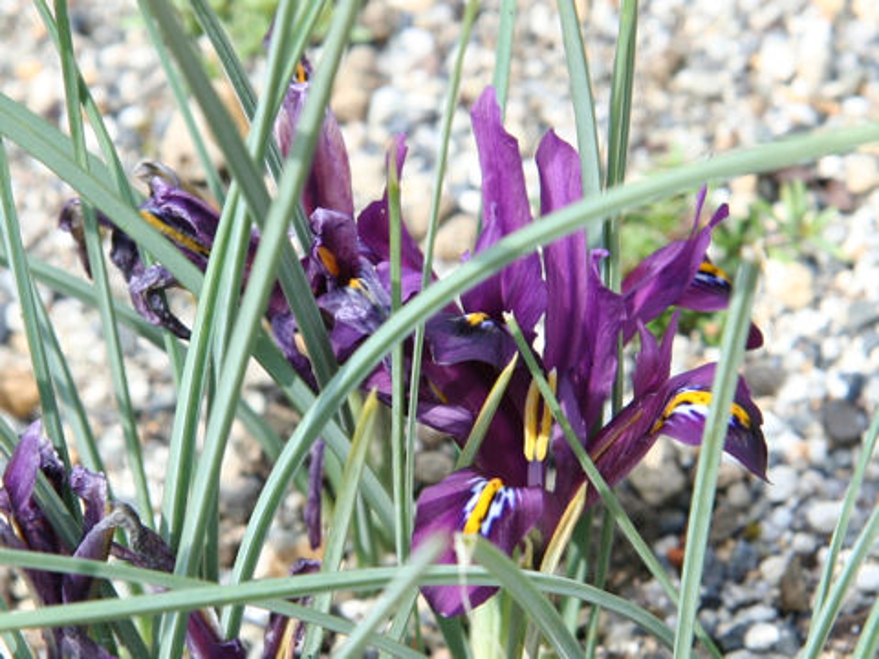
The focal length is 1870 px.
**Question:** Which is farther away in this picture, the small grey stone at (793, 588) or the iris petal at (473, 517)?
**Answer:** small grey stone

**Question:** The flower cluster at (480, 332) to the small grey stone at (793, 588), how far, in mm?
**Answer:** 127

**Question:** ok so pixel (857, 297) and the flower cluster at (480, 332), which one is further away from the camera in this shot
**Answer:** pixel (857, 297)

**Question:** What's the depth to pixel (878, 163), in mm?
**Answer:** 526

**Question:** Which one is closer up, pixel (835, 96) or pixel (15, 385)?
**Answer:** pixel (15, 385)

**Question:** Compute the norm of the vector from pixel (878, 163) to the iris petal at (473, 517). In mm, please.
**Answer:** 266

**Question:** Find the real distance, not the image one, between pixel (15, 385) and pixel (857, 297). In mm, please.
**Answer:** 219

